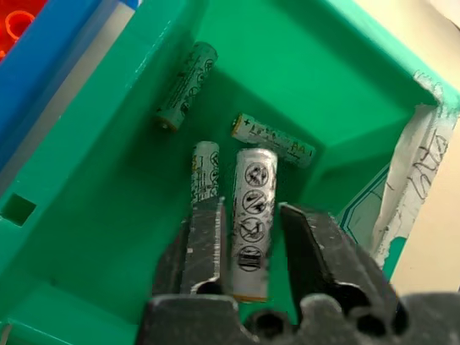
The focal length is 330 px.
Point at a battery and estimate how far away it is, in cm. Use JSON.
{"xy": [253, 221], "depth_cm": 12.4}
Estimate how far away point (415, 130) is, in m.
0.135
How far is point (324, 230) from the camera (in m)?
0.082
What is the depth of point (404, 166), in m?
0.133
